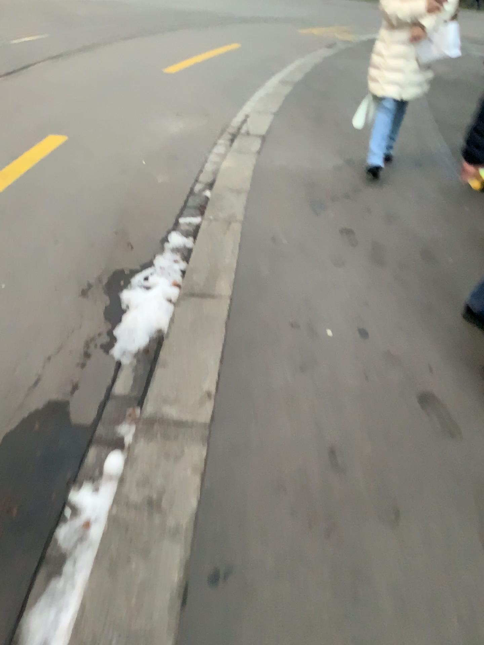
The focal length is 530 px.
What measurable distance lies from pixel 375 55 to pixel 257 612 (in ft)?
11.6

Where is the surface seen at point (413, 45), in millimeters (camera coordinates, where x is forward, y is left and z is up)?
(3396, -1100, 1725)

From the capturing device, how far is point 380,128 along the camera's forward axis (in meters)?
3.72

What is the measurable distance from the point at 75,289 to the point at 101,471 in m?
1.11

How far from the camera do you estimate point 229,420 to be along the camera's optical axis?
1.78 meters

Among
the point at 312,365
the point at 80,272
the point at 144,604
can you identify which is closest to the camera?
the point at 144,604

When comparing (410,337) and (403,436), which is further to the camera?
(410,337)

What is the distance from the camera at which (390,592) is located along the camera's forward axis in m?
1.32

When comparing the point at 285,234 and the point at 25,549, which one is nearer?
the point at 25,549

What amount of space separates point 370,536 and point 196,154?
3.56 meters

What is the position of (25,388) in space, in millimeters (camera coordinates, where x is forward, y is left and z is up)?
(1989, 807, -271)

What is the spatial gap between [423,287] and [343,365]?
795 mm

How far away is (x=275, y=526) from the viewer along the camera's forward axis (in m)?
1.45

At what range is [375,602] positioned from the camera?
1.30 metres

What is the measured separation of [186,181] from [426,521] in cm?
295

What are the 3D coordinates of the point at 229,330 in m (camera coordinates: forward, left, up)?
(2.21, 0.05, -0.06)

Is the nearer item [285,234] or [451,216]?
[285,234]

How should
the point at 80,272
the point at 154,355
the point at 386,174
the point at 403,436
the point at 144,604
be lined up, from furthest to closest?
the point at 386,174
the point at 80,272
the point at 154,355
the point at 403,436
the point at 144,604

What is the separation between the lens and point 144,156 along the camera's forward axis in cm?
420

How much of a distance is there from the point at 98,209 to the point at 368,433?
231 cm

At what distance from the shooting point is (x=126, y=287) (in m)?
2.59

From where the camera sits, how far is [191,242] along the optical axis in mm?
2990

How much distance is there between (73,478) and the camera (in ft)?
5.47
